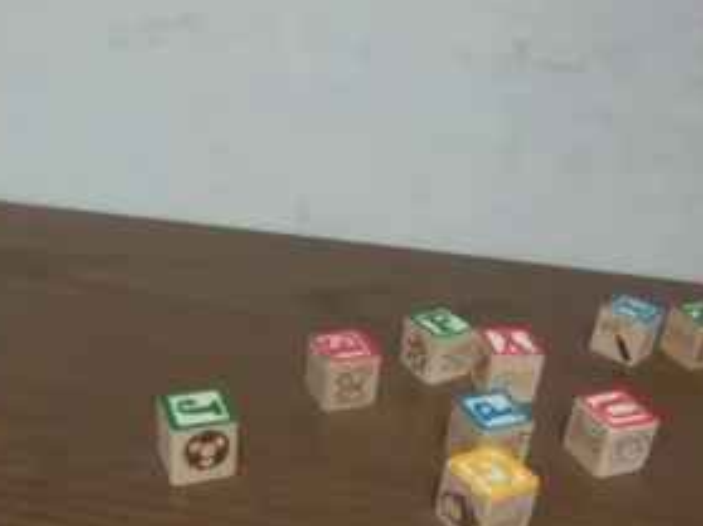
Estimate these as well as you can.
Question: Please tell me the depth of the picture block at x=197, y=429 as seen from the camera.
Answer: about 35.7 cm

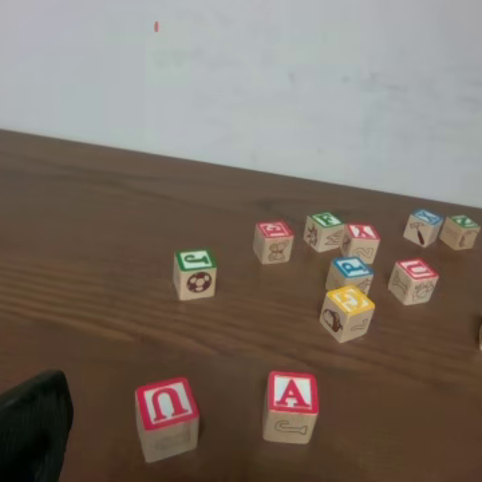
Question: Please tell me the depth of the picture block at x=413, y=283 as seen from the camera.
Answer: about 39.1 cm

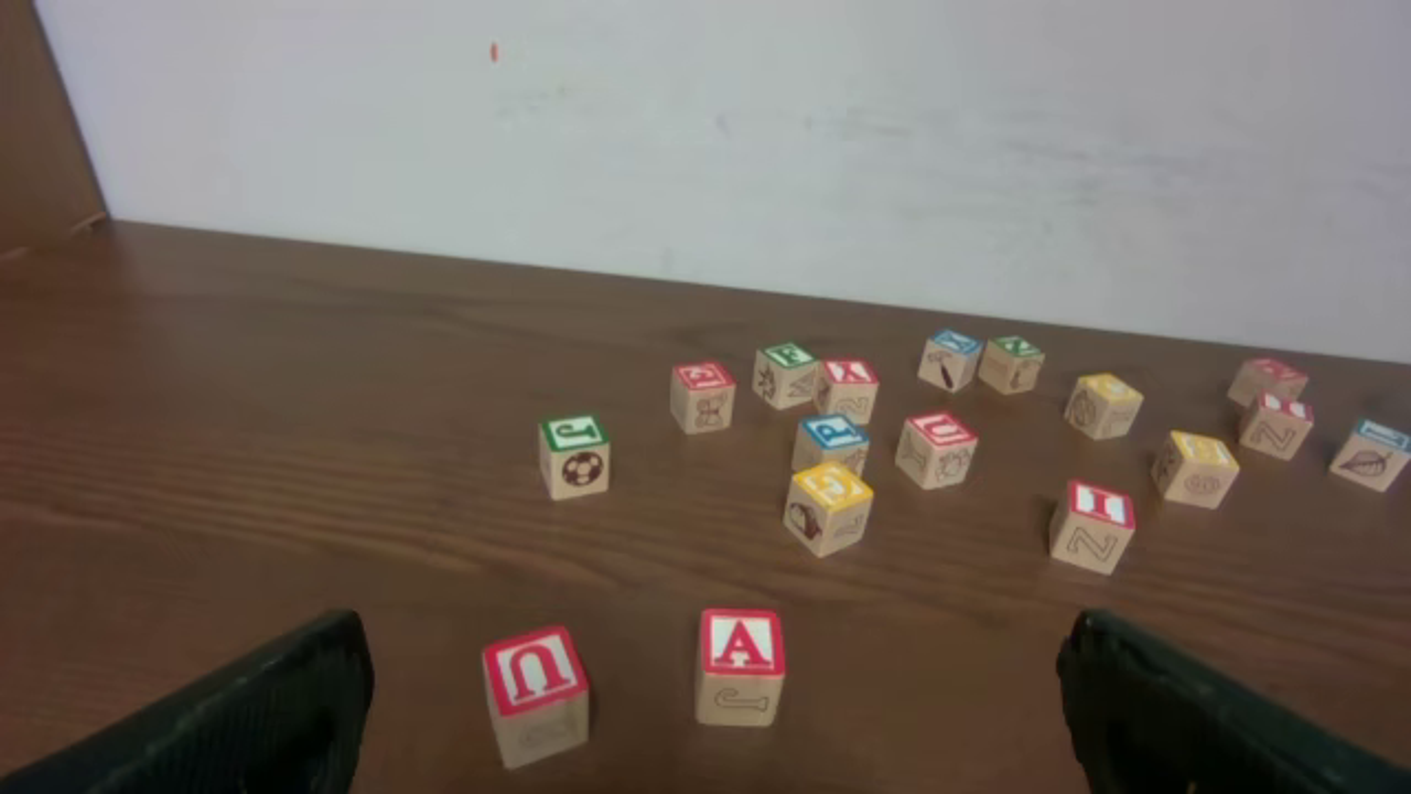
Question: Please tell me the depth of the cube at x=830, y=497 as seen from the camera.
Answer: about 34.2 cm

